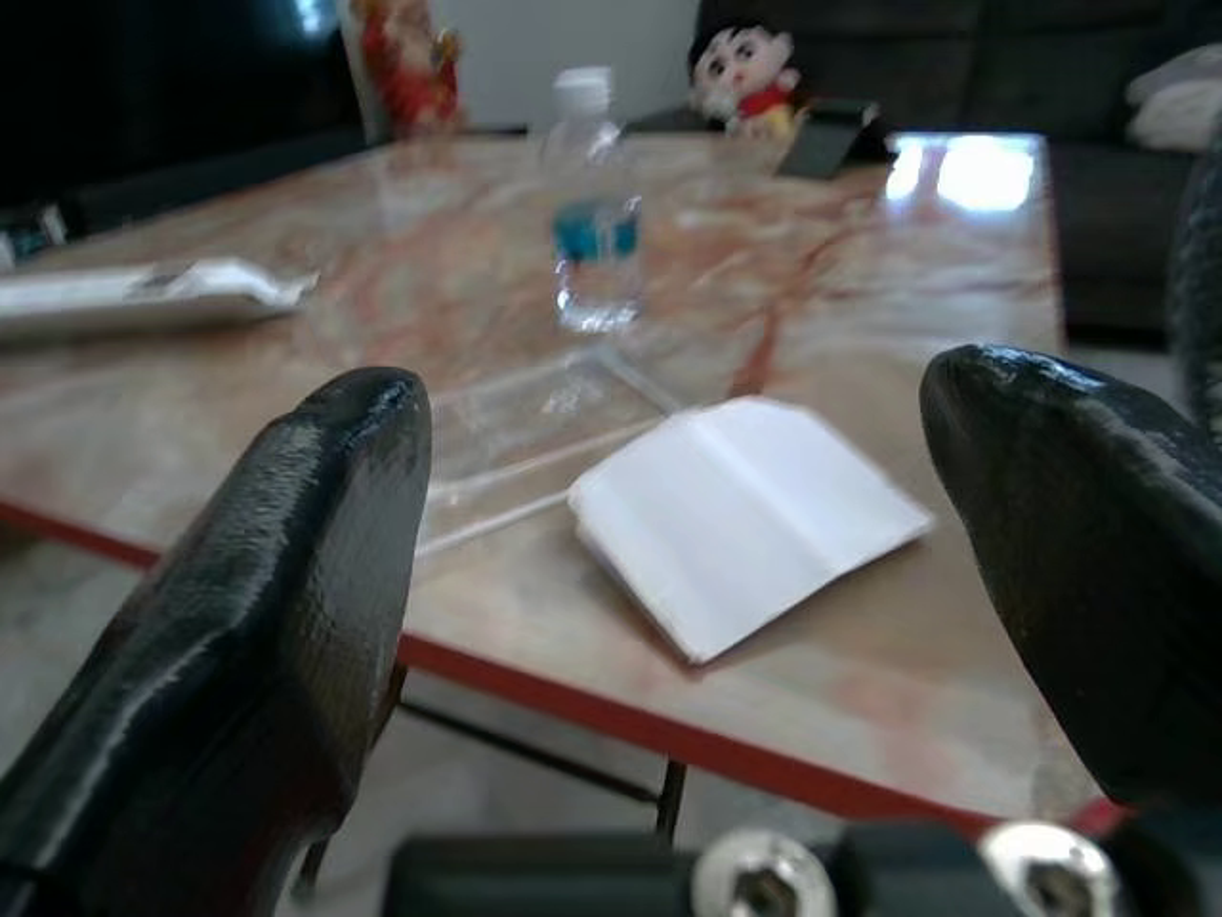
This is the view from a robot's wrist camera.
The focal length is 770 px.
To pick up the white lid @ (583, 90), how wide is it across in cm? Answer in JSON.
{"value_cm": 3.0}
